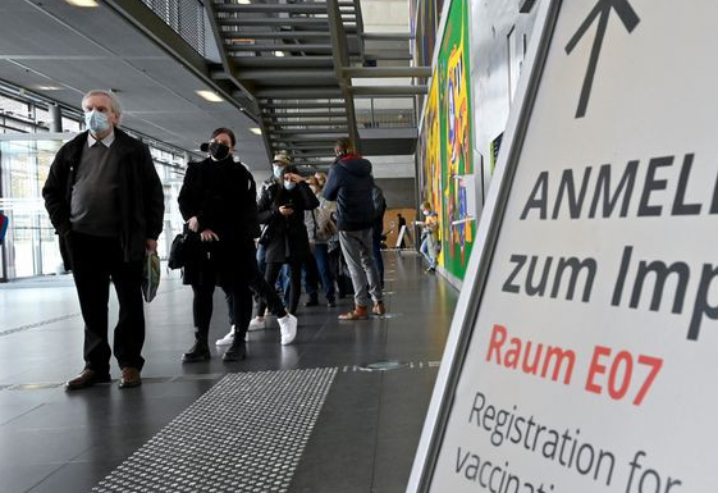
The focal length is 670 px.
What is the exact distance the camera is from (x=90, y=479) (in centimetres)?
232

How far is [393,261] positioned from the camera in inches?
717

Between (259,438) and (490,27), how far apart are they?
311 centimetres

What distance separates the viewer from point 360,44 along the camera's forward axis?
12.1m

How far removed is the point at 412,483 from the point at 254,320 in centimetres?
552

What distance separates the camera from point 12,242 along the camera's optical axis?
13379 millimetres

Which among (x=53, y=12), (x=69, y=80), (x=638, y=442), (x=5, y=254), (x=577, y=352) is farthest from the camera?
(x=5, y=254)

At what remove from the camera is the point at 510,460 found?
2.55ft

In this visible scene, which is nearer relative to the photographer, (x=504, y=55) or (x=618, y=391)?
(x=618, y=391)

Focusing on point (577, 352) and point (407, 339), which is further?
point (407, 339)

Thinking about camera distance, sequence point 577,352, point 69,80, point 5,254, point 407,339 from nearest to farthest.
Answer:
1. point 577,352
2. point 407,339
3. point 69,80
4. point 5,254

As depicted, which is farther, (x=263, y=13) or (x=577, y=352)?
(x=263, y=13)

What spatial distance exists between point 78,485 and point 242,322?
2.27 metres

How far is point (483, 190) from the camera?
5217 mm

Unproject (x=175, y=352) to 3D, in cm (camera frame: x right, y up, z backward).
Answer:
(-126, -75, -479)

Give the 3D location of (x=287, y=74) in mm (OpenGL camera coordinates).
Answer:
(-1025, 2510, -10158)

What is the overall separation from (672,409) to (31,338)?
6.04 meters

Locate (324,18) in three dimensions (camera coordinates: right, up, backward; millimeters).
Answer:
(-411, 2863, -8696)

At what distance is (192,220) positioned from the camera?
172 inches

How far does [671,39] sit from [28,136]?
1259 cm

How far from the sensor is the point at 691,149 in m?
0.66

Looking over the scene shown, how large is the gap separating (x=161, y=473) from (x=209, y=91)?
32.1ft

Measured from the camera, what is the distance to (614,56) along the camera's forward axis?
0.81m
